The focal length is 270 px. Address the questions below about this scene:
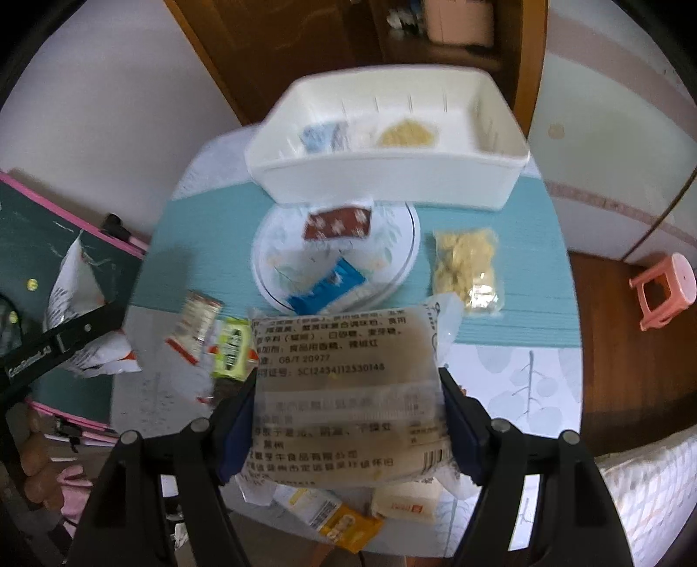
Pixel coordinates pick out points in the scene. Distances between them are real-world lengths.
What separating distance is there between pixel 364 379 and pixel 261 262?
258 millimetres

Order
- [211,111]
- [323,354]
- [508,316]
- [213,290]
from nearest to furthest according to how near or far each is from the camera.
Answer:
[323,354], [508,316], [213,290], [211,111]

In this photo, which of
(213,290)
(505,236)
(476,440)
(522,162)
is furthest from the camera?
(213,290)

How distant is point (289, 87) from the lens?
3.215 ft

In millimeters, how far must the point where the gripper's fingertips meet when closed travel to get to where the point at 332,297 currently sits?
126

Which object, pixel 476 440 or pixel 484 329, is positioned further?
pixel 484 329

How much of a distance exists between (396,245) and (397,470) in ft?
0.765

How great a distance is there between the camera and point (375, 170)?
0.792 feet

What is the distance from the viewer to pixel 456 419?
0.078 metres

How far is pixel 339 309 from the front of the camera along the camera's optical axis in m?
0.249

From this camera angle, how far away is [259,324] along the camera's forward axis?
10.7 centimetres

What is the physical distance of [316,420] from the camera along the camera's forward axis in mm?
84

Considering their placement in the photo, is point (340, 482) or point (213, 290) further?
point (213, 290)

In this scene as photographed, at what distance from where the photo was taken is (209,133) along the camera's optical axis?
39.48 inches

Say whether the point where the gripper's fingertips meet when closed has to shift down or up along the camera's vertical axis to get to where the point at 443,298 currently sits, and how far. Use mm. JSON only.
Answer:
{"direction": "up", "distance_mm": 37}

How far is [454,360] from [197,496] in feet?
0.728

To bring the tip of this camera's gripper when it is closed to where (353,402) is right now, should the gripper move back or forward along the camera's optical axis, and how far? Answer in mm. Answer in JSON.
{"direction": "back", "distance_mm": 42}

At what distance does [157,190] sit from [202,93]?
1.838ft

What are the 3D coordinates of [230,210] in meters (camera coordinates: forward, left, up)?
(0.365, 0.184, 0.138)

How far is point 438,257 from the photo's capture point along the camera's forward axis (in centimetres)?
23.7

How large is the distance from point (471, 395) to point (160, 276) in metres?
0.464

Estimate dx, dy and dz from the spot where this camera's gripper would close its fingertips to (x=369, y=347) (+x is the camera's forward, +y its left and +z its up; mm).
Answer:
(-31, -6, 19)

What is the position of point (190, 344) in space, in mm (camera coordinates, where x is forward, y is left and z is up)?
(295, 205, -58)

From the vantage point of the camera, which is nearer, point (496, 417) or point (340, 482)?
point (340, 482)

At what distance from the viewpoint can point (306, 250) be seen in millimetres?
301

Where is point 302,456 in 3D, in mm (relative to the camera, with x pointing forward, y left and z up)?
(79, 16, -53)

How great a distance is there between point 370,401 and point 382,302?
6.90 inches
